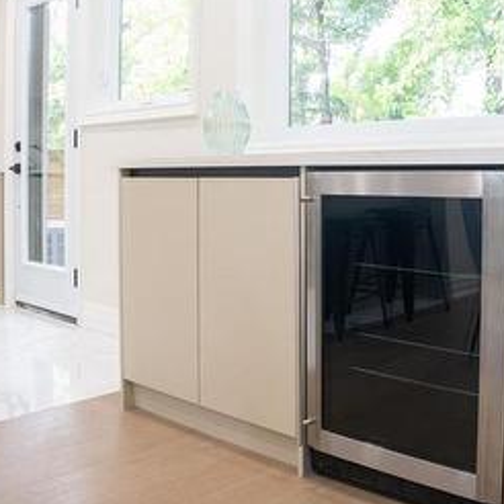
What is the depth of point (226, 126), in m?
2.428
